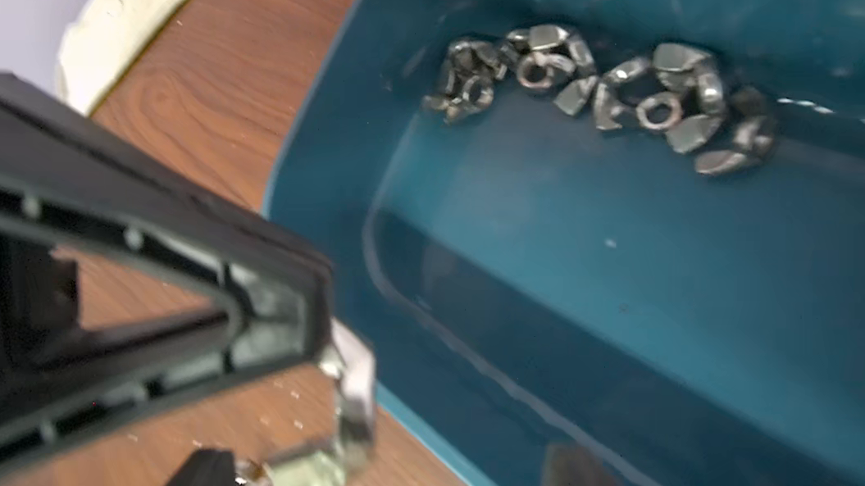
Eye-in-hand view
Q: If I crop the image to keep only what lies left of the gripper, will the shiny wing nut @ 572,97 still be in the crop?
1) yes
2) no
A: 2)
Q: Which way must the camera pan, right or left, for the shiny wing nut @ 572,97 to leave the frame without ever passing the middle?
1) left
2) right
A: 1)
